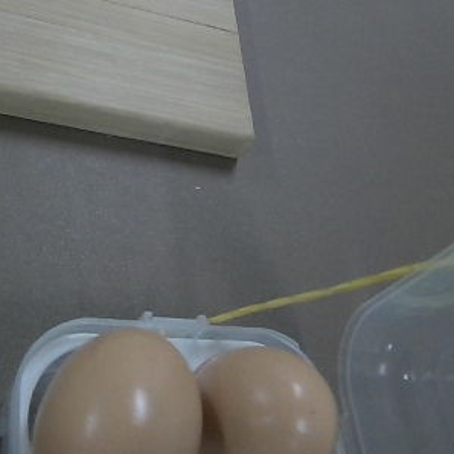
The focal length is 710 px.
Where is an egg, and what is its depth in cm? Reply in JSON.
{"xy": [119, 415], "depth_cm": 17.0}
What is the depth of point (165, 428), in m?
0.172
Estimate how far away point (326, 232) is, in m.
0.315
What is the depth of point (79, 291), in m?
0.255
